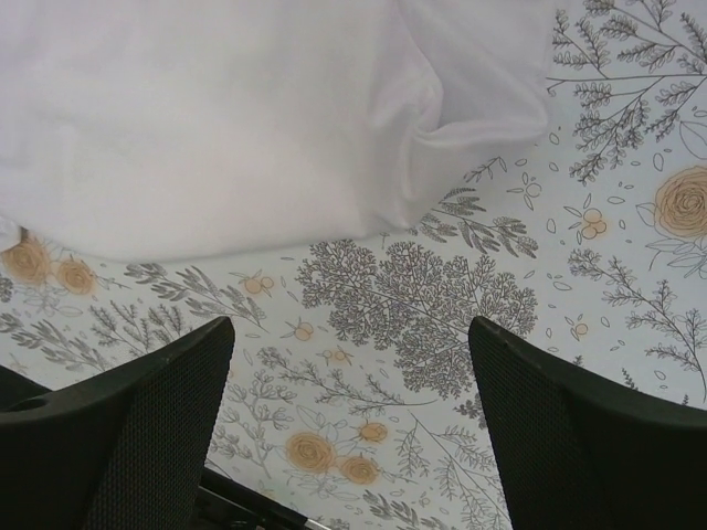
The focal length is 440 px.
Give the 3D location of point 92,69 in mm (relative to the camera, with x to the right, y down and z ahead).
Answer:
(-162, -124, 265)

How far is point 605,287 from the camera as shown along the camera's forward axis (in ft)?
0.850

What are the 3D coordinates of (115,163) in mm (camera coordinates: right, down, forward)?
(-157, -70, 284)

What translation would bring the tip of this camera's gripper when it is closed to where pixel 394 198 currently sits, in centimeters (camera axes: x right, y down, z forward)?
(2.6, -6.2, 11.3)

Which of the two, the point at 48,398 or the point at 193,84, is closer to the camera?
the point at 48,398

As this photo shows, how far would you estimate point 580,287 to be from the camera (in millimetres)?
262

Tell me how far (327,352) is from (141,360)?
0.208 m

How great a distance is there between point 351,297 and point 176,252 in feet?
0.411

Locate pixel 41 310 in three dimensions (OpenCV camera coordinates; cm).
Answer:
(-24.4, 3.2, 33.4)

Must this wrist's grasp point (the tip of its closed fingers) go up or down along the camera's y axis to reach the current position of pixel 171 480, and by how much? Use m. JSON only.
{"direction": "down", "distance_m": 0.030}

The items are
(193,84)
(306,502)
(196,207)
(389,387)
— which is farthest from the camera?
(306,502)

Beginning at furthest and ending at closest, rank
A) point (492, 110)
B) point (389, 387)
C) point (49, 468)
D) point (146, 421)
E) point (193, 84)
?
point (389, 387), point (193, 84), point (492, 110), point (146, 421), point (49, 468)

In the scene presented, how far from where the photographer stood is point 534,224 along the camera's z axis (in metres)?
0.254

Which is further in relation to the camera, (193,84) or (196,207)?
(196,207)

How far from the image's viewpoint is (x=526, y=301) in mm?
270

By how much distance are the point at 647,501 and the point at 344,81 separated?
0.236 meters

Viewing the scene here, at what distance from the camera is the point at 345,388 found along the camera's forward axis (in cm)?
31.3

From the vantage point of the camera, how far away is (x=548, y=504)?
0.288 feet

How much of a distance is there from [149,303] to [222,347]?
21.0 centimetres

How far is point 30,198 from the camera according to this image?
11.91 inches

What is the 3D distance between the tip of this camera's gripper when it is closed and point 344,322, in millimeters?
147

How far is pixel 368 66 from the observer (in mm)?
240

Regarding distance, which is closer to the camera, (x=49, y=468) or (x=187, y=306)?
(x=49, y=468)

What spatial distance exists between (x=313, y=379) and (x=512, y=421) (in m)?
0.222

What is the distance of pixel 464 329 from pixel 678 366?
0.133 metres

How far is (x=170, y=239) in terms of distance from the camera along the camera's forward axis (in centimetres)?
29.5

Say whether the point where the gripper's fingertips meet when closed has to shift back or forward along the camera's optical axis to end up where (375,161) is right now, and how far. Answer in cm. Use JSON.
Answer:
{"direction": "forward", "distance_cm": 10.8}
